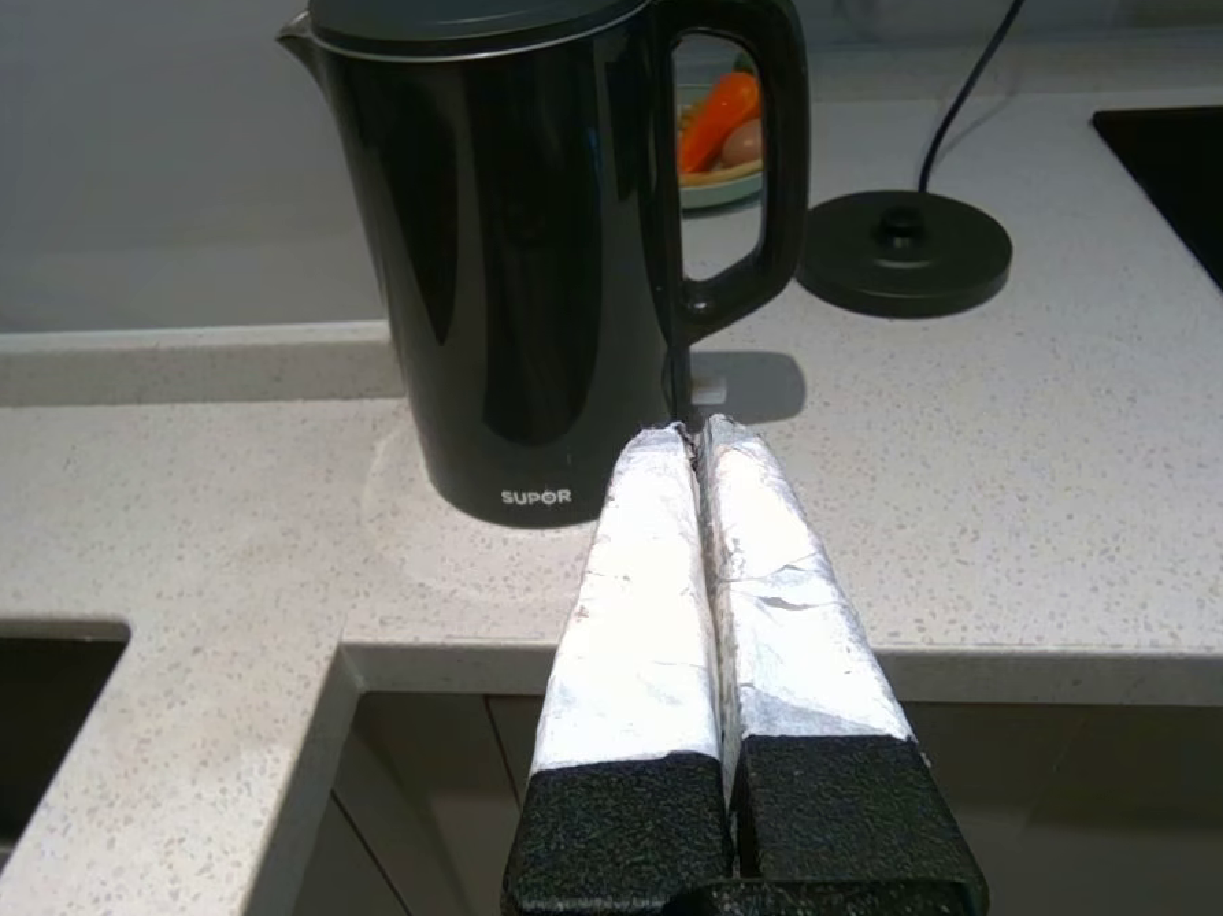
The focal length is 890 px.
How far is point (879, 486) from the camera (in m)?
0.439
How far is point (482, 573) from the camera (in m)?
0.418
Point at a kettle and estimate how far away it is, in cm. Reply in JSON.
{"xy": [504, 110], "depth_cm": 30.6}
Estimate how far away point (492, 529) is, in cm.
43.7
